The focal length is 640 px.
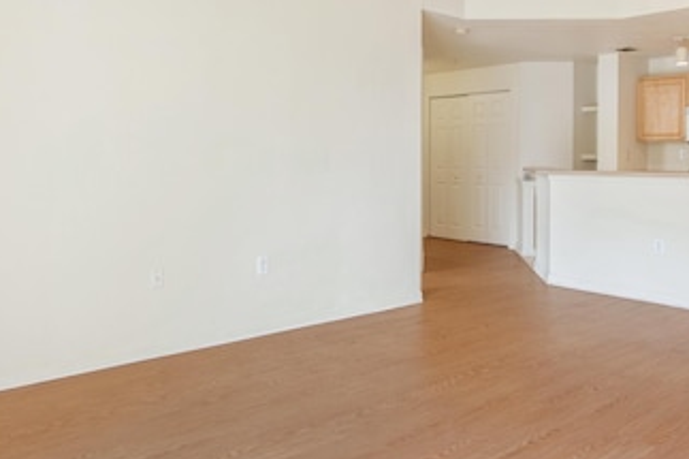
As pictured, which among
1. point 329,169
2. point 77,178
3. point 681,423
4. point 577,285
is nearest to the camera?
point 681,423

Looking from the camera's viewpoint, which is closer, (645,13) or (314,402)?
(314,402)

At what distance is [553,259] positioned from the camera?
5.72m

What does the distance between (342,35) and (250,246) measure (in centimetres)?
162

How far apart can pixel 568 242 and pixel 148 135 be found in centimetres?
369

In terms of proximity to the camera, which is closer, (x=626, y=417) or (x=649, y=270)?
(x=626, y=417)

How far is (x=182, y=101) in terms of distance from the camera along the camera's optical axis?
12.6ft

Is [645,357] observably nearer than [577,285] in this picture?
Yes

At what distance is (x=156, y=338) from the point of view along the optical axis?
395cm

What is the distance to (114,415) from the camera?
315cm

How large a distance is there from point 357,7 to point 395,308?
2.29 meters

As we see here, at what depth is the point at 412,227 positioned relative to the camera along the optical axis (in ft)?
16.6

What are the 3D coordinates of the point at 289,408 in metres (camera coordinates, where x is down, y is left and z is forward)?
(0.82, 0.24, 3.15)

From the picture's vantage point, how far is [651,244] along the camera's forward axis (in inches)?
197

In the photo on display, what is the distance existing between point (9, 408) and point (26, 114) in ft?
4.66

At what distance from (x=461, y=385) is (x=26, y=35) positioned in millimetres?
2851

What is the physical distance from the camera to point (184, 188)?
3.93 m

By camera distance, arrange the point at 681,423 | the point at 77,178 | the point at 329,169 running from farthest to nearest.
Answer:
the point at 329,169
the point at 77,178
the point at 681,423

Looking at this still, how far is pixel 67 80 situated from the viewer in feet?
11.4

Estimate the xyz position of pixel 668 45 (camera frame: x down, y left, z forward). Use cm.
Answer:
(-189, -336, 614)

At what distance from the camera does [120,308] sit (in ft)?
12.5

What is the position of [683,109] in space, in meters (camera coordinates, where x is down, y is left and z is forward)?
(-1.28, -3.65, 6.44)

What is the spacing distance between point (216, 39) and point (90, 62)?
2.50ft
